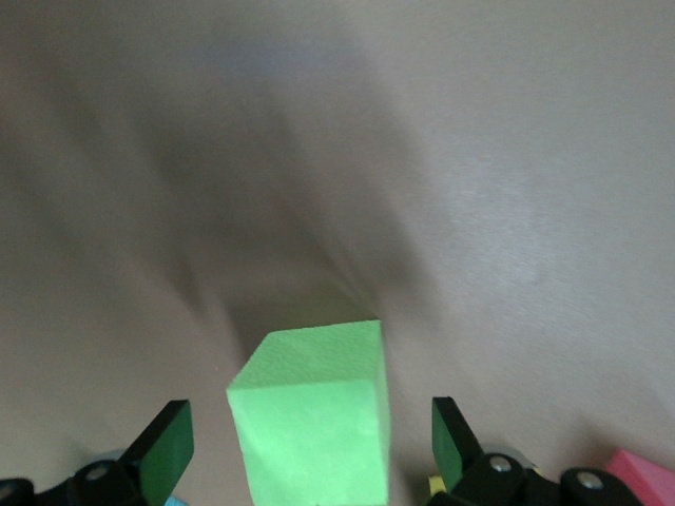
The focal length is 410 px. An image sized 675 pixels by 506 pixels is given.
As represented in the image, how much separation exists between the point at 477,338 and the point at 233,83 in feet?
0.561

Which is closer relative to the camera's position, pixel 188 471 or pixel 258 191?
pixel 258 191

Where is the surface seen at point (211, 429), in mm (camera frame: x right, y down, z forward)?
(-74, 101, 234)

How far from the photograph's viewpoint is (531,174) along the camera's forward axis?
0.604 feet

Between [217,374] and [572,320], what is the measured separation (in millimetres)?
186

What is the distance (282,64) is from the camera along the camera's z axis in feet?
0.613

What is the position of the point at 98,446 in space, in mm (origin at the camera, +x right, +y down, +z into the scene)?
(-148, 118, 248)

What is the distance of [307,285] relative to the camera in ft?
0.684

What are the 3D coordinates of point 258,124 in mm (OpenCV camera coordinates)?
(-39, -62, 194)

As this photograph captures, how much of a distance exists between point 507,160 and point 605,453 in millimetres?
159

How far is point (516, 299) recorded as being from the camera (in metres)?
0.197

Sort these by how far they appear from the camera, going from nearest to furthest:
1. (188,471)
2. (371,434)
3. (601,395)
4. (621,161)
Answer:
(371,434), (621,161), (601,395), (188,471)

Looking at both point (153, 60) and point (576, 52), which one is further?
point (153, 60)

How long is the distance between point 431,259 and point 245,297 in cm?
9.8

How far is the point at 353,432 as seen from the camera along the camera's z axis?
15.7 centimetres

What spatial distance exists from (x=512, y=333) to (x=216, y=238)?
0.510 feet

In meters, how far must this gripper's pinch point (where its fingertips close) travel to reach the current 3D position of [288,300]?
0.062

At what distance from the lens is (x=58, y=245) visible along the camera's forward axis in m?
0.221

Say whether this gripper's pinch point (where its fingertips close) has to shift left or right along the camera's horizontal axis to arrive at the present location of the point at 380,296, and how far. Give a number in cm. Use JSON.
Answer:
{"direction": "right", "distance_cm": 3.1}

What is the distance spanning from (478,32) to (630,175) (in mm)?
92

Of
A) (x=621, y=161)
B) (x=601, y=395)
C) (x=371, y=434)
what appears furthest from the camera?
(x=601, y=395)

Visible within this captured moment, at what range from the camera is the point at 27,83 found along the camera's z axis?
0.204 m

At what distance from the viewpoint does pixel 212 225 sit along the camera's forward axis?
0.681ft

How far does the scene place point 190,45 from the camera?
19.0cm

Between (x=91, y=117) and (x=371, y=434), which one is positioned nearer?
(x=371, y=434)

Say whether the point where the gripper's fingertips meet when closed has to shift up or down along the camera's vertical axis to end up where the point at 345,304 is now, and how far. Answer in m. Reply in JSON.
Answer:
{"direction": "up", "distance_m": 0.035}

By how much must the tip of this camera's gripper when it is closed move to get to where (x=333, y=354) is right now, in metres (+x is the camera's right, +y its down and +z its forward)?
(0.008, -0.016, 0.014)
